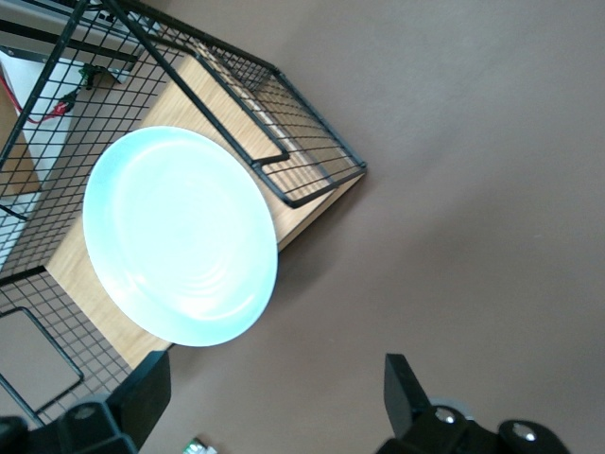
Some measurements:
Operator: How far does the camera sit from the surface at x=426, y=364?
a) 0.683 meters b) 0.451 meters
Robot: b
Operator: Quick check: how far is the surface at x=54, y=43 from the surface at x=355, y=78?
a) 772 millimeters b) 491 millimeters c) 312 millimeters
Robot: c
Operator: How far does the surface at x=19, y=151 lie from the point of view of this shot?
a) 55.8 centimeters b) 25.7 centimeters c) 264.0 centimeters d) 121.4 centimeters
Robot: a
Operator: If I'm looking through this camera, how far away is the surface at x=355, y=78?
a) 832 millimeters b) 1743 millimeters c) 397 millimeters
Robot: c
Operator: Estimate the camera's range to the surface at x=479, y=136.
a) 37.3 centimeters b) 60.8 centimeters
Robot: a
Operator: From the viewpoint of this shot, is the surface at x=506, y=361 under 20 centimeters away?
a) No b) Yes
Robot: a
